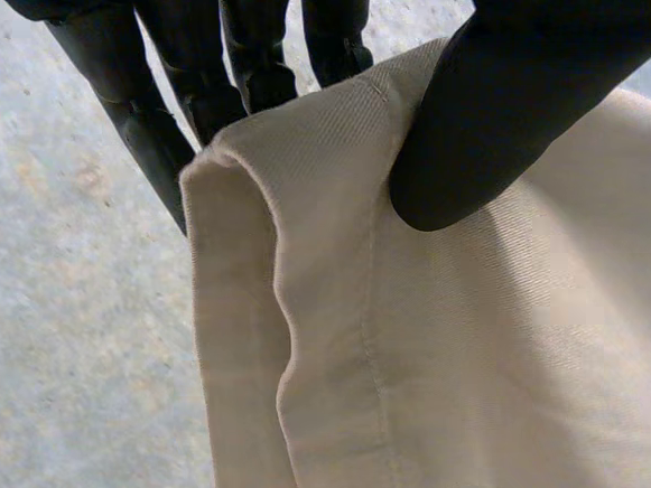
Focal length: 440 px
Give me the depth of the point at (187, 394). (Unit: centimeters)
I'd say 54.1 centimeters.
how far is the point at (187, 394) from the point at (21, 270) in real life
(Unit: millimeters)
About 237 millimeters, straight-line.
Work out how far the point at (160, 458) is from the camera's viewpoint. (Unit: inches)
Depth: 20.9 inches.
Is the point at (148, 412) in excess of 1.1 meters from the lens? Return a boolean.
False
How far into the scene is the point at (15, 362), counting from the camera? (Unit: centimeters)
The point at (15, 362) sits about 47.5 centimeters away.
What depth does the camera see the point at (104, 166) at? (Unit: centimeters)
Maybe 50.3 centimeters.
